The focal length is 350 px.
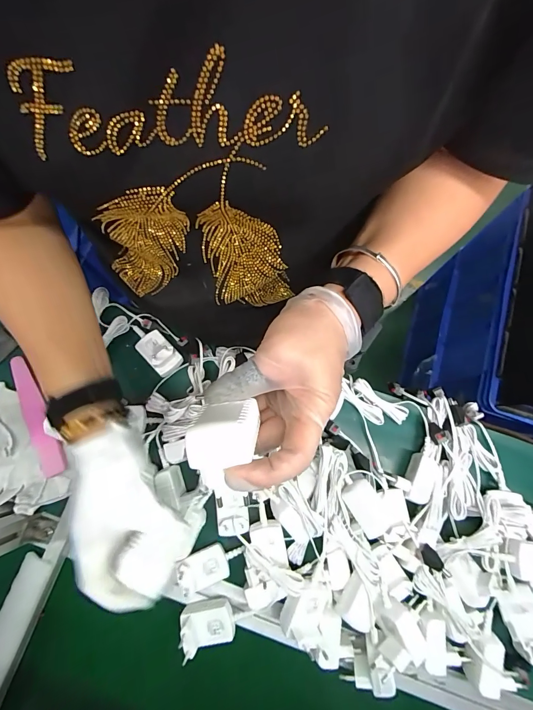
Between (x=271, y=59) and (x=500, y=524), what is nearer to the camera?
(x=271, y=59)

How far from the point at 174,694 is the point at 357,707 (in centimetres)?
27.0

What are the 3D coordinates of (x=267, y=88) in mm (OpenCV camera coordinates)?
(0, -118, 155)

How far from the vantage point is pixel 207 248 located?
0.867ft

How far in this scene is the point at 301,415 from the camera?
21.9 cm

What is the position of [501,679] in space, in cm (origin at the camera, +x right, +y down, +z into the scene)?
(26.5, 36.6, 39.5)

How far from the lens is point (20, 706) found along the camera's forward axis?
423 mm

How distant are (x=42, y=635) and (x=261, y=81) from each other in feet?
2.152

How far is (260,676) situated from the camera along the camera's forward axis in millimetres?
549

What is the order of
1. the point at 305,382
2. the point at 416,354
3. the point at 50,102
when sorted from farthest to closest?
the point at 416,354 > the point at 305,382 > the point at 50,102

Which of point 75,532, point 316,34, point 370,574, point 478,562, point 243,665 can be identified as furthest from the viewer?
point 243,665

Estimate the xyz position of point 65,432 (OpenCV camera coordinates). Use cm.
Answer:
(-16.1, 6.2, 28.0)

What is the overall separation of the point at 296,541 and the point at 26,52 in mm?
476

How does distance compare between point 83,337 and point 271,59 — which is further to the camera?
point 83,337

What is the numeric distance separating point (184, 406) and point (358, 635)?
13.61 inches

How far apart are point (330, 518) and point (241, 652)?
1.149 ft

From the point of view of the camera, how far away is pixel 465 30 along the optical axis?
14.2cm

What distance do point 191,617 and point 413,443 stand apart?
0.358m

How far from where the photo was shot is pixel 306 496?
421 millimetres

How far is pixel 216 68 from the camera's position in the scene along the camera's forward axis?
0.496ft

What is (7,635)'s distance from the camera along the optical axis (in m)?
0.402

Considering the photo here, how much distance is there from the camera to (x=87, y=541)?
26.8cm

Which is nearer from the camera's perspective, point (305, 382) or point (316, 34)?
point (316, 34)
